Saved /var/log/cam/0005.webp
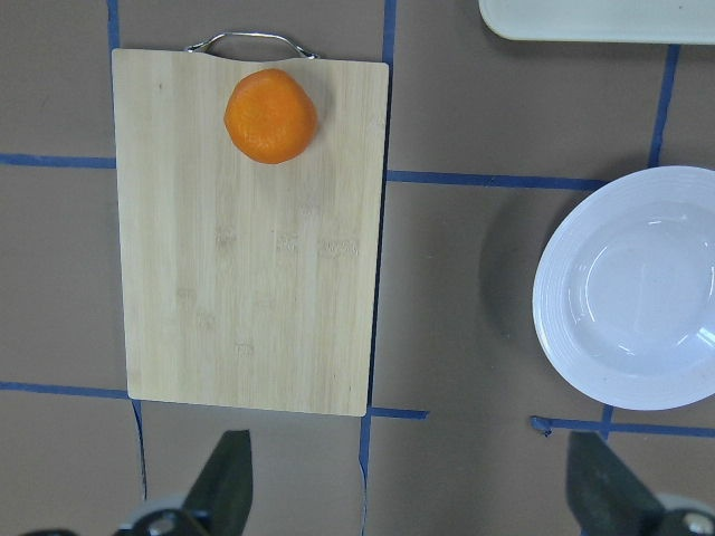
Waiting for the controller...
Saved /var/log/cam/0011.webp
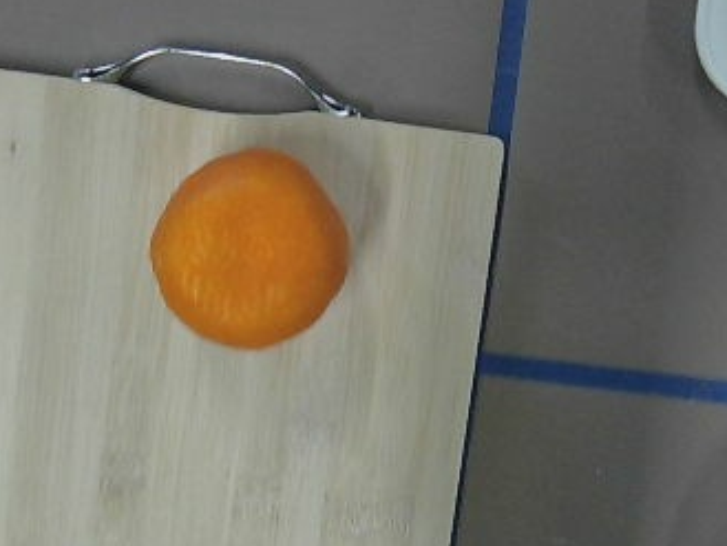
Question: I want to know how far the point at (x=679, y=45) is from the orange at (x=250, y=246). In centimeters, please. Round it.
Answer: A straight line from the point at (x=679, y=45) to the orange at (x=250, y=246) would be 20 centimeters long.

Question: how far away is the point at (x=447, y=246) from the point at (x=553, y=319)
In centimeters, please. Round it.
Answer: A straight line from the point at (x=553, y=319) to the point at (x=447, y=246) would be 6 centimeters long.

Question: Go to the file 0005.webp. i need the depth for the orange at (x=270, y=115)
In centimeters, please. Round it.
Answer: The range from the camera to the orange at (x=270, y=115) is 39 centimeters.

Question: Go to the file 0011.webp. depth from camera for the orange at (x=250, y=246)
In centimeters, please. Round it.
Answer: Along the camera's viewing axis, the orange at (x=250, y=246) is 36 centimeters out.

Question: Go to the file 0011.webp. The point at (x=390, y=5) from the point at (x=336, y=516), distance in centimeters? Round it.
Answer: A straight line from the point at (x=390, y=5) to the point at (x=336, y=516) would be 22 centimeters long.

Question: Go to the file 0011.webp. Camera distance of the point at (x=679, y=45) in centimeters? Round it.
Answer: The distance between the lens and the point at (x=679, y=45) is 42 centimeters.

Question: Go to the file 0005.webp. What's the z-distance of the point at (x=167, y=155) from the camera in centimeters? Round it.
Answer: The estimated depth of the point at (x=167, y=155) from the camera is 47 centimeters.

